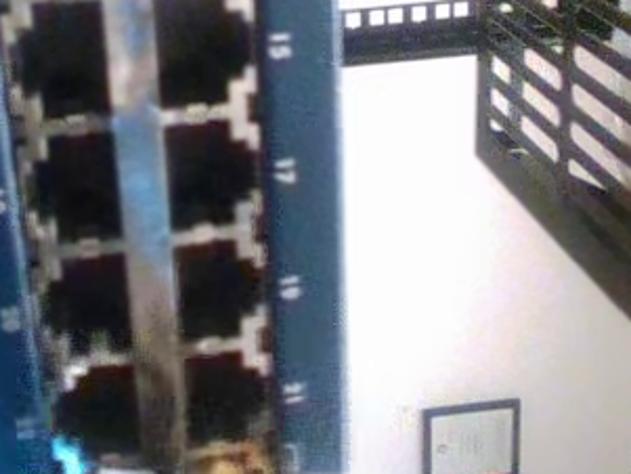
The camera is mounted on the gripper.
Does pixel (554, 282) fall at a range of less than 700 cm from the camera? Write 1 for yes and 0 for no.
1
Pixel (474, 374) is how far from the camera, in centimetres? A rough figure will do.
393 cm, roughly.
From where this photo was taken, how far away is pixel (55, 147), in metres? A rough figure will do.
Estimated at 0.14 m.
